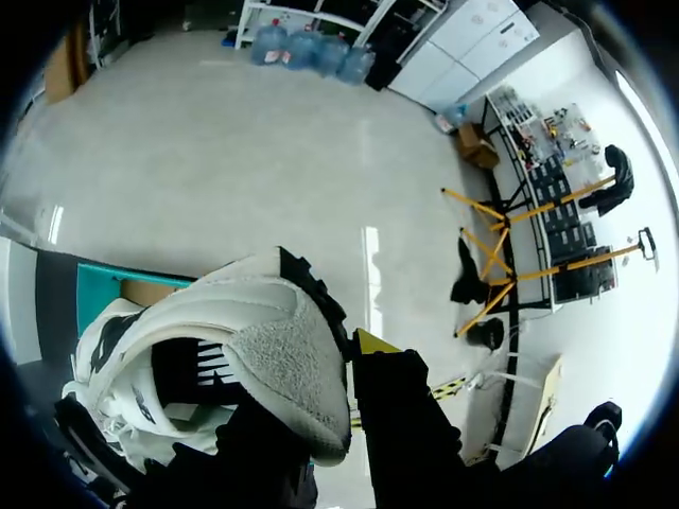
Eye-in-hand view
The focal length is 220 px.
Nearer to camera: pixel <394, 235>, or pixel <493, 152>? Reply in plain English. The closer one is pixel <394, 235>.
Under 0.6 metres from the camera, pixel <360, 193>? Answer yes or no. No
In this picture, how far from the camera is pixel <337, 239>? Reply in plain English. Roughly 1.37 metres.
What distance separates pixel <337, 239> from pixel <493, 152>? Reply in plain English. It comes to 2.29 metres.
Which is the far one, pixel <482, 144> or pixel <158, 262>? Reply in plain English. That would be pixel <482, 144>.
Can you tell how far pixel <315, 64> is from the camera? Reply in plain English. Roughly 1.60 metres.
Tell me how far it is between pixel <360, 193> and pixel <394, 235>. Reply in plain English. 0.38 metres or so.
